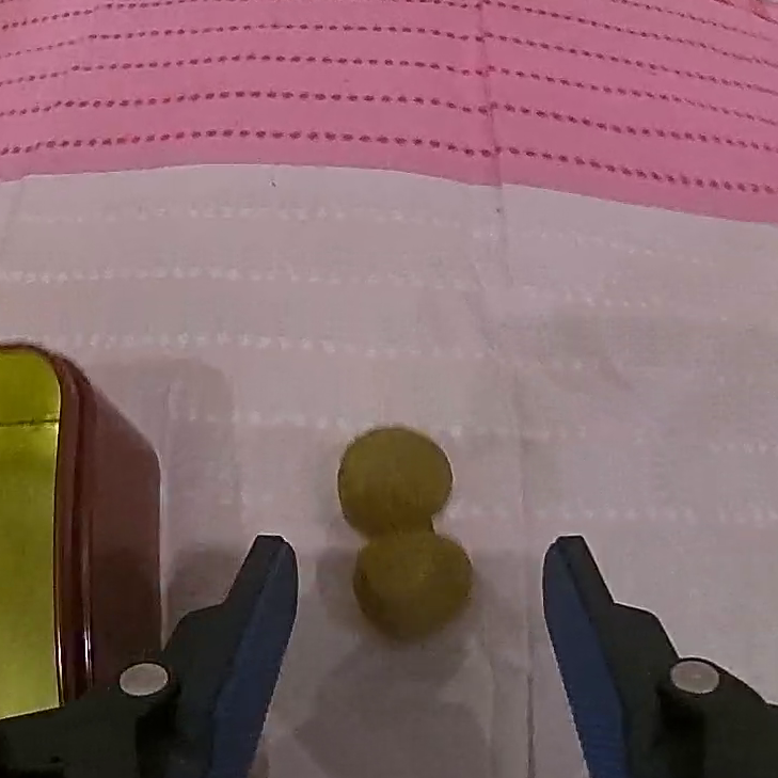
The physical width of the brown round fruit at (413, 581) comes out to 2.4 cm.
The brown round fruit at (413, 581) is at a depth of 12.6 cm.
